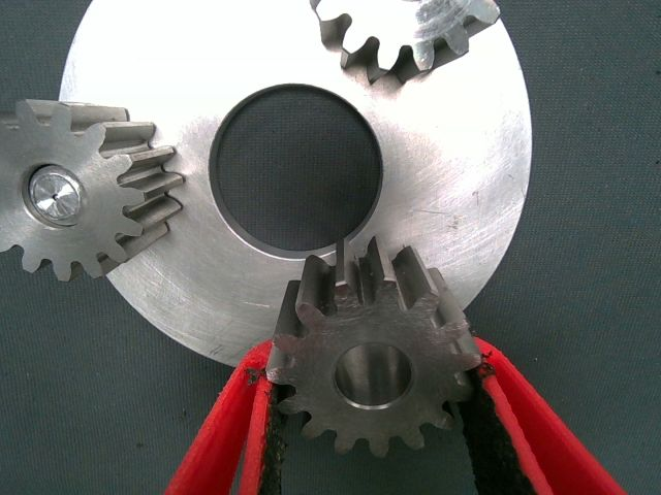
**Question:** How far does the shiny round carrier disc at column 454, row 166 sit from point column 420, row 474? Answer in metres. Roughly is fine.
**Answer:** Going straight from point column 420, row 474 to the shiny round carrier disc at column 454, row 166 covers 0.13m.

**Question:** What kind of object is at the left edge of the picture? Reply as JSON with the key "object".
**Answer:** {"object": "gear"}

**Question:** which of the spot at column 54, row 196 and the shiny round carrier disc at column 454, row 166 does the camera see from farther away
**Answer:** Depth comparison of the spot at column 54, row 196 and the shiny round carrier disc at column 454, row 166: the farther is the shiny round carrier disc.

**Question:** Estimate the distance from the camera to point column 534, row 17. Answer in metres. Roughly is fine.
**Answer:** The camera is separated from point column 534, row 17 by 0.11m.

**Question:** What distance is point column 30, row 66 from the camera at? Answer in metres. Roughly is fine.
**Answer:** The image puts point column 30, row 66 at a depth of 0.12m.

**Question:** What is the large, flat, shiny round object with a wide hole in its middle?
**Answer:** A metal disc

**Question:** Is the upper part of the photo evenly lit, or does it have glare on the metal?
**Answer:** Bright glare on the metal

